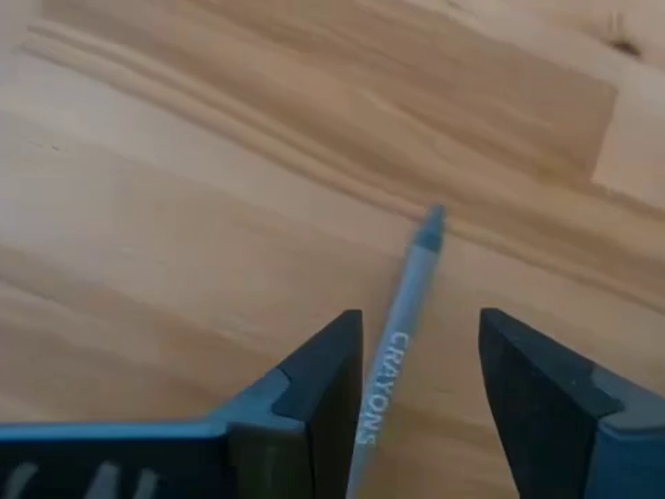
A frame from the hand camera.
The gap from the gripper tips to the grey crayon is around 1 in.
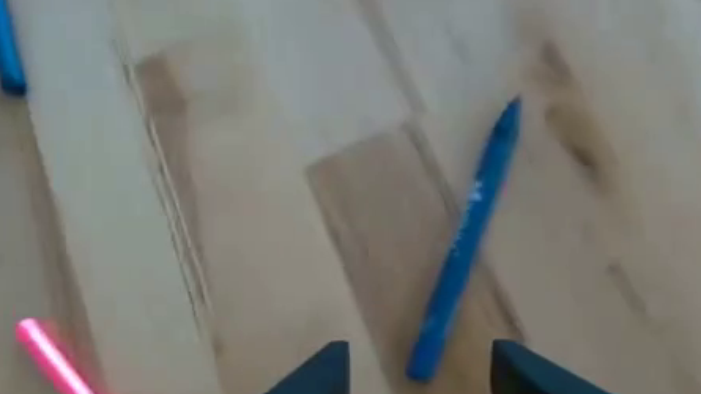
The gap from the gripper tips to the thin pink pencil is around 5 in.
